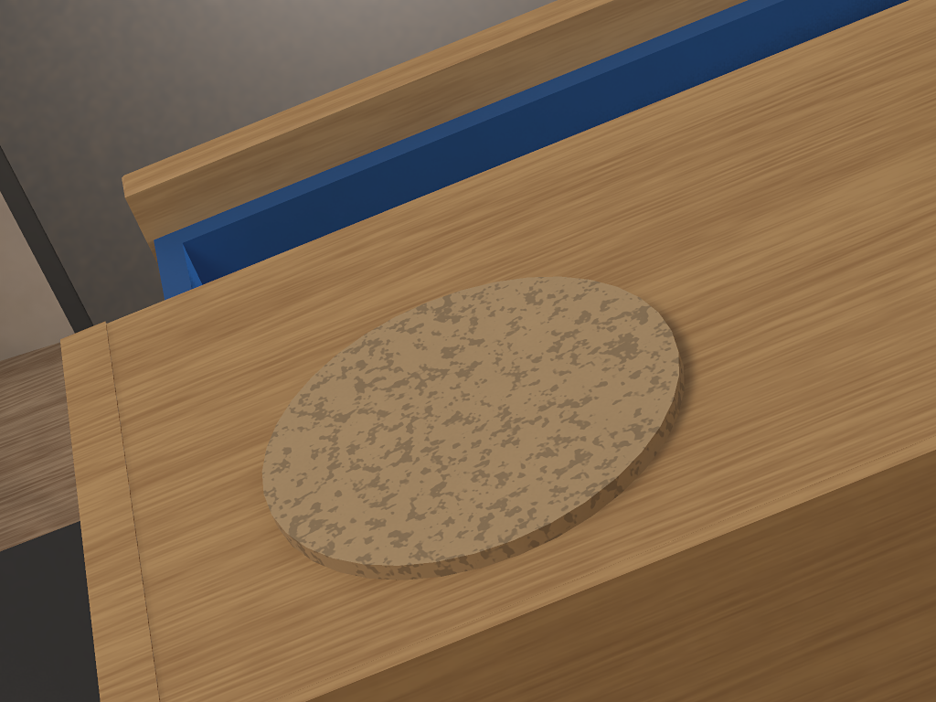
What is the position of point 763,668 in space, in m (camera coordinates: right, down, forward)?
(0.059, 0.064, 0.498)

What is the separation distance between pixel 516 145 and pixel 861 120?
15.0 cm

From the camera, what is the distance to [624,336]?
0.533 metres

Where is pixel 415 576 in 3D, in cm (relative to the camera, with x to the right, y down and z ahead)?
(-1.1, 4.5, 49.8)

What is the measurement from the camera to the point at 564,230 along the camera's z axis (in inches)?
22.91

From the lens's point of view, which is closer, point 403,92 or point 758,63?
point 758,63

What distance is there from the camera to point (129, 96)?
0.975 meters

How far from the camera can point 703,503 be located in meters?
0.487

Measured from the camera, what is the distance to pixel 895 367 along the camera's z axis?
501 millimetres

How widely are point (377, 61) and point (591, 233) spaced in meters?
0.412

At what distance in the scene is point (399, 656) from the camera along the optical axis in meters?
0.481

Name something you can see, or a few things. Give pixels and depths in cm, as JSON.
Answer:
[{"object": "coaster", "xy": [473, 428], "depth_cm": 52.5}]

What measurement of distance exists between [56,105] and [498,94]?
1.050 feet

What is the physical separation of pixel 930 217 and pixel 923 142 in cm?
3.0

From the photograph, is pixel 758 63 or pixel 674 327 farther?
pixel 758 63

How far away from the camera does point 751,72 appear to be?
2.004 feet

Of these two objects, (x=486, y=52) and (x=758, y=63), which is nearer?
(x=758, y=63)

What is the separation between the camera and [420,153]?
0.701m
